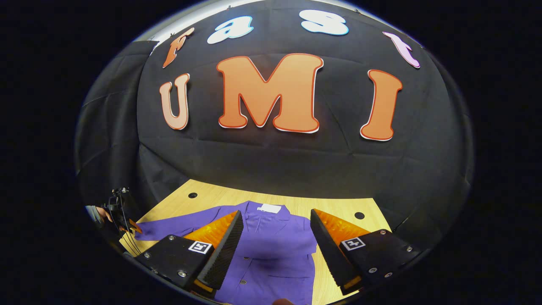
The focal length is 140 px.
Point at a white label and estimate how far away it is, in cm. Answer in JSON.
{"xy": [271, 208], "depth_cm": 55.7}
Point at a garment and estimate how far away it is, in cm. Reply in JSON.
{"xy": [275, 258], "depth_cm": 29.8}
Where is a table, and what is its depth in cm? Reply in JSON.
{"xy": [338, 207], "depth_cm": 56.4}
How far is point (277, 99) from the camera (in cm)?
40.4
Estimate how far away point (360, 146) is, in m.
0.435
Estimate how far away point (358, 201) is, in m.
0.591
